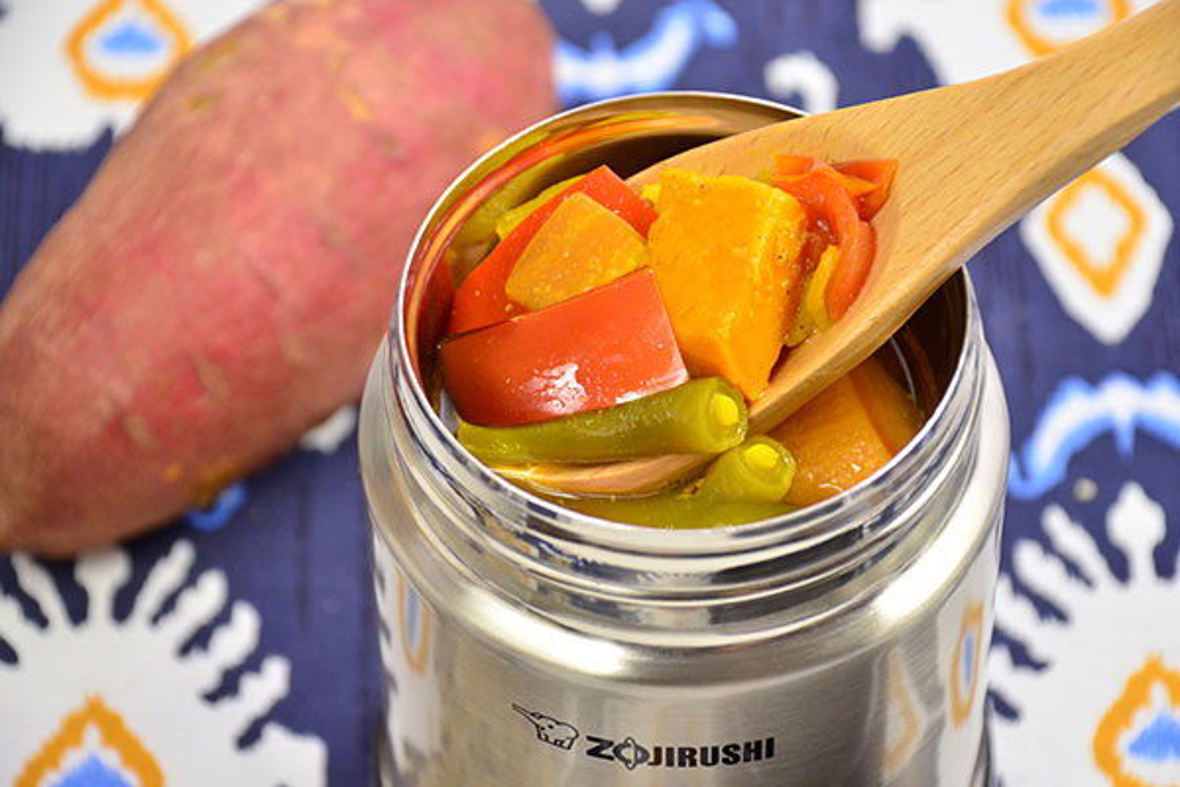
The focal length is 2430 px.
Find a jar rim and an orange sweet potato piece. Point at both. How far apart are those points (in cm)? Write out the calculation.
Jar rim: pixel (673, 542), depth ≈ 30.5 cm
Orange sweet potato piece: pixel (726, 272), depth ≈ 32.9 cm
Difference in the image plane ≈ 3.6 cm
Depth difference = 32.9 - 30.5 = 2.4 cm
Straight-line distance = √(difference in the image plane² + depth difference²) = √(3.6² + 2.4²) = 4.3 cm
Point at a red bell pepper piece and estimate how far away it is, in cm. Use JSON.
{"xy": [565, 357], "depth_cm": 33.2}
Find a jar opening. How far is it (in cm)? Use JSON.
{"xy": [632, 154], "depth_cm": 36.7}
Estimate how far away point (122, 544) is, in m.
0.46
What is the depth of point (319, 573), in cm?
45.6
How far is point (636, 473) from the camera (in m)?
0.33
